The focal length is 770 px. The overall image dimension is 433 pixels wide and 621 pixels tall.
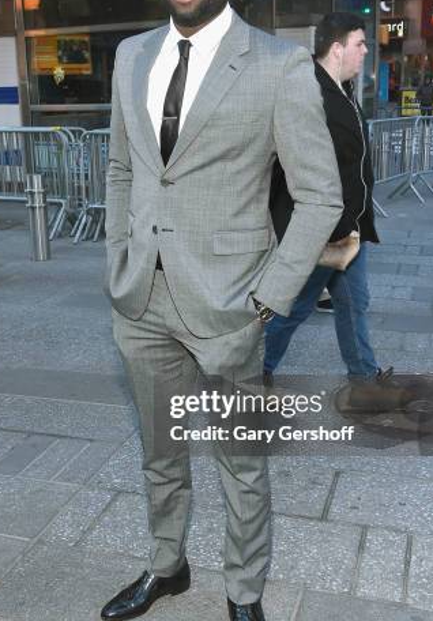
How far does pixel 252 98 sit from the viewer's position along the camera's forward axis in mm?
2047

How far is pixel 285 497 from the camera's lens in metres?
3.33

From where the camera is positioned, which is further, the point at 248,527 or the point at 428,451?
the point at 428,451

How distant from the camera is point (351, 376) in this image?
415 centimetres

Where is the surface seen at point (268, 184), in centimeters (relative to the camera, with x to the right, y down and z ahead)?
(15, -37, 223)

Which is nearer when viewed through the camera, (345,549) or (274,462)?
(345,549)

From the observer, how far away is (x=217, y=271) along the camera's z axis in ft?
7.09

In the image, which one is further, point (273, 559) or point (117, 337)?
point (273, 559)

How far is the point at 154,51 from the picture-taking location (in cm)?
224

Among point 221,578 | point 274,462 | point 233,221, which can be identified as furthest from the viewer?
point 274,462

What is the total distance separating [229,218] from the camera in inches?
84.3

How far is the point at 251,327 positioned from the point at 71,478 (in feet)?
5.44

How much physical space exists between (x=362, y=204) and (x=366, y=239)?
9.4 inches

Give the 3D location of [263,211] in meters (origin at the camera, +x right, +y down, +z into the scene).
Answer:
(0.14, -0.28, 2.21)

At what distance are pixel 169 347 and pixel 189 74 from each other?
0.81 meters

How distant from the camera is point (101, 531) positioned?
3.09 metres

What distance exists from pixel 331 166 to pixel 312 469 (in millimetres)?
1845

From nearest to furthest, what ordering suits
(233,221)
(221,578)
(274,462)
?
(233,221), (221,578), (274,462)

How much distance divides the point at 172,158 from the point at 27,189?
19.0 feet

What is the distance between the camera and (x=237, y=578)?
7.85 ft

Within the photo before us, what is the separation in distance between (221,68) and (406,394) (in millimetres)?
2611

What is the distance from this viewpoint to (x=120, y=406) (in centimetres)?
429

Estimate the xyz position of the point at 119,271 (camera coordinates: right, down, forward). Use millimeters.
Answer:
(-297, -118, 2345)
